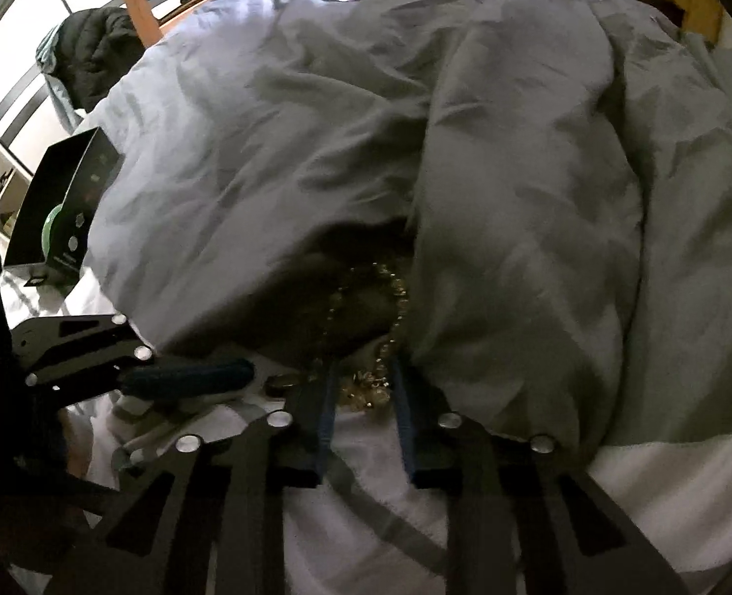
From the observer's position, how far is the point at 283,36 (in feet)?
0.73

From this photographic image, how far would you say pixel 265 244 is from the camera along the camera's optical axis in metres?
0.12

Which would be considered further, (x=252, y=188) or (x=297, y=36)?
(x=297, y=36)

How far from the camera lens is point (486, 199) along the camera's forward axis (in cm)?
7.8

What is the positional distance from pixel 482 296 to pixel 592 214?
5.1cm

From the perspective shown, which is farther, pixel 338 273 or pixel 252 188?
pixel 252 188

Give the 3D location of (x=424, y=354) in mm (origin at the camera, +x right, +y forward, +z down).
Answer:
(20, 102, 20)

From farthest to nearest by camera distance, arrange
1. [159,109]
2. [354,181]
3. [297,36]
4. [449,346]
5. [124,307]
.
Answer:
[159,109], [297,36], [124,307], [354,181], [449,346]

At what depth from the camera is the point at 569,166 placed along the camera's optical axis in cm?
7.8

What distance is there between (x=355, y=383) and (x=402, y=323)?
0.104 ft

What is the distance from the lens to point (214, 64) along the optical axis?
9.86 inches

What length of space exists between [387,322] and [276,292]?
48mm

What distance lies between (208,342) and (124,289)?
11.3 cm

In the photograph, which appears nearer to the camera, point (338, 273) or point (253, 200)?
point (338, 273)

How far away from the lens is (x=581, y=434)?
66 mm

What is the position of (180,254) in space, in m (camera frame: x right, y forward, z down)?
(-0.118, 0.167, -0.027)

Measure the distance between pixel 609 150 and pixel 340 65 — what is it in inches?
7.32

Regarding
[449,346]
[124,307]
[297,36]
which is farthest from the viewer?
[297,36]

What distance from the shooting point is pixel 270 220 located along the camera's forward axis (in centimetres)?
13.3

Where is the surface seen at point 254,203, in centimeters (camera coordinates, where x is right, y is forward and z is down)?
(-6.5, 16.3, -5.5)

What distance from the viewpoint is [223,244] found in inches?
6.14

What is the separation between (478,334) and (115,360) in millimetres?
140

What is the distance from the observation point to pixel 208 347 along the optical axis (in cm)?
12.5
